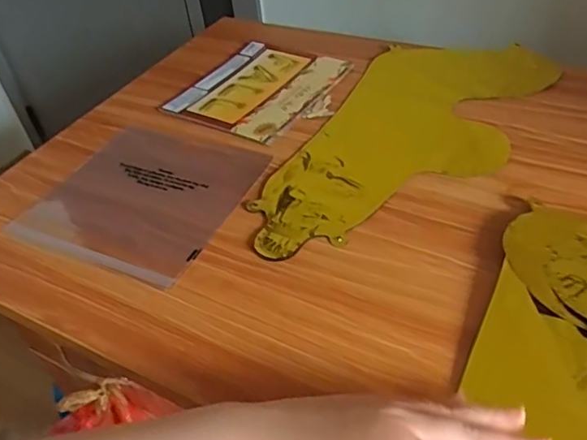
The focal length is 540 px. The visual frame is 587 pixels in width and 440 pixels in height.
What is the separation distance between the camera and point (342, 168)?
1.765 ft

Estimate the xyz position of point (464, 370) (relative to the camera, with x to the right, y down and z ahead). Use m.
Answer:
(0.117, 0.102, 0.364)

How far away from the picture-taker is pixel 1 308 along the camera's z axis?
422mm

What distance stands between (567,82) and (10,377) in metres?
1.679

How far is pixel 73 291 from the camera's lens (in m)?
0.444

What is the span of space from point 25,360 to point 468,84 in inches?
61.85

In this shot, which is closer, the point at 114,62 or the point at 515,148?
the point at 515,148

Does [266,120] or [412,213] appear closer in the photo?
[412,213]

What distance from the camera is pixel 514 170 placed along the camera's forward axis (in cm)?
51.1

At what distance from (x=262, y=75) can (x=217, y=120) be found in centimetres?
11.0

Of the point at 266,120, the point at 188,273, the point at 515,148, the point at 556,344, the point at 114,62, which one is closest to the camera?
the point at 556,344

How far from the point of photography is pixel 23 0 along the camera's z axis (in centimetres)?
137.4

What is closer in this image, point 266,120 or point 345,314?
point 345,314

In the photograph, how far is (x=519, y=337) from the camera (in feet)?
1.227

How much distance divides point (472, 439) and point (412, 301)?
132mm

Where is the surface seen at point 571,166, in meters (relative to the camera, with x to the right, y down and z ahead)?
(0.264, -0.051, 0.509)

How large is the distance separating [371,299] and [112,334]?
0.204m

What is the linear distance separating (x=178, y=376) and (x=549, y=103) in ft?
1.551

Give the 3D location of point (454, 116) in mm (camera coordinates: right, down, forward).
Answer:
(173, -112, 580)

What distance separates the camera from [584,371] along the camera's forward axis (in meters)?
0.352

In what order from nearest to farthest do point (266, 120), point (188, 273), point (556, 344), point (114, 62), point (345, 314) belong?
point (556, 344), point (345, 314), point (188, 273), point (266, 120), point (114, 62)

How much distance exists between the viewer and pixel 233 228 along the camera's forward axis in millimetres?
491

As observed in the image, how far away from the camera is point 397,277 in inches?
17.00
